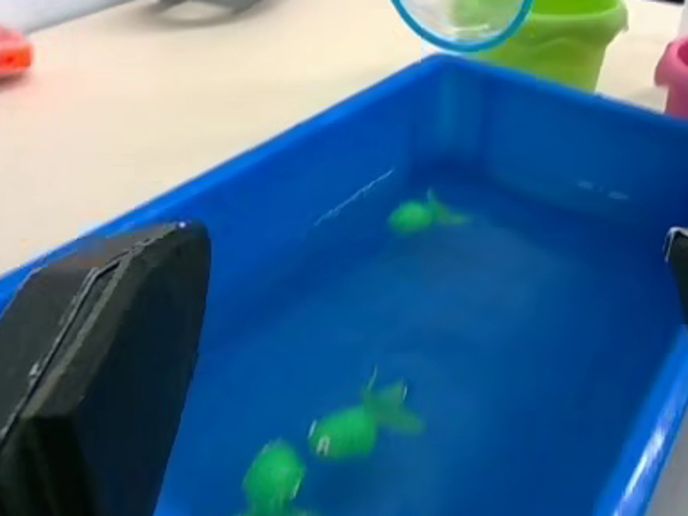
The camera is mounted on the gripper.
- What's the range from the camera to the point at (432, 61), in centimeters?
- Roughly 38.4 centimeters
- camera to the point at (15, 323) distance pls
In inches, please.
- Roughly 2.7 inches
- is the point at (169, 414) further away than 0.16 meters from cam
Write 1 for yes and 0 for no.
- 0
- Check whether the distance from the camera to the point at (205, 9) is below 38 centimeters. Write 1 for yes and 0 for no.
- 0
